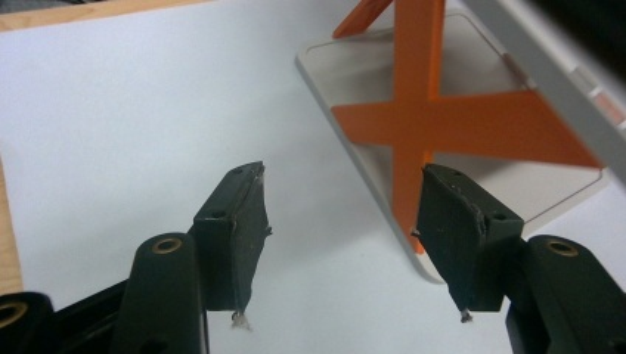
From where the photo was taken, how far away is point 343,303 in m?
0.23

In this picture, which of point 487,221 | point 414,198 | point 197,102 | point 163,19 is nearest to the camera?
point 487,221

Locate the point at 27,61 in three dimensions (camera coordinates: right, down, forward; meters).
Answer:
(-0.245, -0.099, 0.273)

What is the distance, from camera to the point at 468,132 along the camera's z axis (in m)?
0.17

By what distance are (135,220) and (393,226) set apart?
19.9 cm

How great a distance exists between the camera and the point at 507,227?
0.07m

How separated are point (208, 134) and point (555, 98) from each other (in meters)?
0.24

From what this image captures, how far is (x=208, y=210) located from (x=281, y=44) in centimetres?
29.4

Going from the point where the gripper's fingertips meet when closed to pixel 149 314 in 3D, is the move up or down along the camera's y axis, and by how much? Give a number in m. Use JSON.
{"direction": "down", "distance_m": 0.016}

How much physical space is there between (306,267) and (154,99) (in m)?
0.20

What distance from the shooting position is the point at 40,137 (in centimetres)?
24.8

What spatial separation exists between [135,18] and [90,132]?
0.13 metres

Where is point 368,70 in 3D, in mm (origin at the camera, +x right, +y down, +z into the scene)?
(57, -107, 321)

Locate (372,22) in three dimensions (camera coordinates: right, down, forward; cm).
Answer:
(6.5, -16.2, 33.6)

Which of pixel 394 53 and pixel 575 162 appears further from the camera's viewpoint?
pixel 394 53

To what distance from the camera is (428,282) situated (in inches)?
9.83

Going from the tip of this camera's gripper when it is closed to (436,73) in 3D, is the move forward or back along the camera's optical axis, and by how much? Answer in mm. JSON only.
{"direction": "forward", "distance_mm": 61}

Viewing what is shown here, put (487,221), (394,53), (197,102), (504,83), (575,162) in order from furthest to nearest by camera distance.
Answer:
1. (504,83)
2. (197,102)
3. (394,53)
4. (575,162)
5. (487,221)

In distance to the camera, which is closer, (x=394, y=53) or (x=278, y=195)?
(x=394, y=53)

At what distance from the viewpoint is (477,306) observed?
0.08m

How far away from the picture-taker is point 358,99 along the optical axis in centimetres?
30.2

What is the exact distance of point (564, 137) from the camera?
13.1 cm

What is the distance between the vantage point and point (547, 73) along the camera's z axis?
12.1 centimetres

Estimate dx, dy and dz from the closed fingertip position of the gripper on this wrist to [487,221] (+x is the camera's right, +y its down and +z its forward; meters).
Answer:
(0.030, 0.004, -0.039)

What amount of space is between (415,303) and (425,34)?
0.19m

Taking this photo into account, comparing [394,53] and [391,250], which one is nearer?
[394,53]

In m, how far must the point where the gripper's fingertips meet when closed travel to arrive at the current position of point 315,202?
0.15
